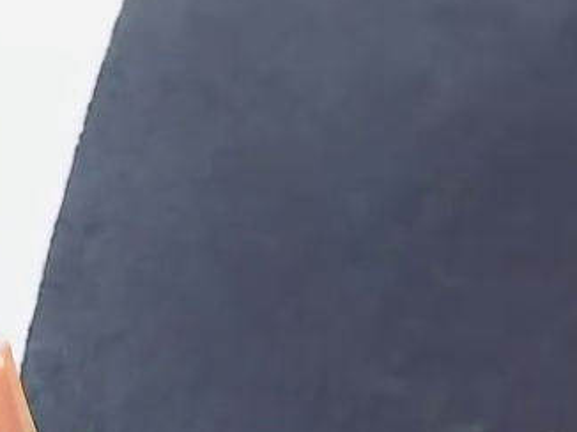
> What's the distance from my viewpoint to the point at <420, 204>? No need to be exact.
Looking through the camera, the point at <420, 204> is about 52 cm away.
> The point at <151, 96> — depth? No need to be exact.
The distance between the lens and the point at <151, 96> is 61 cm.
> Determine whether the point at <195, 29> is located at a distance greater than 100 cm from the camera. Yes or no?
no
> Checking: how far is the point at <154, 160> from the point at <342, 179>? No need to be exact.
Measured point to point, the point at <154, 160> and the point at <342, 179> are 11 cm apart.
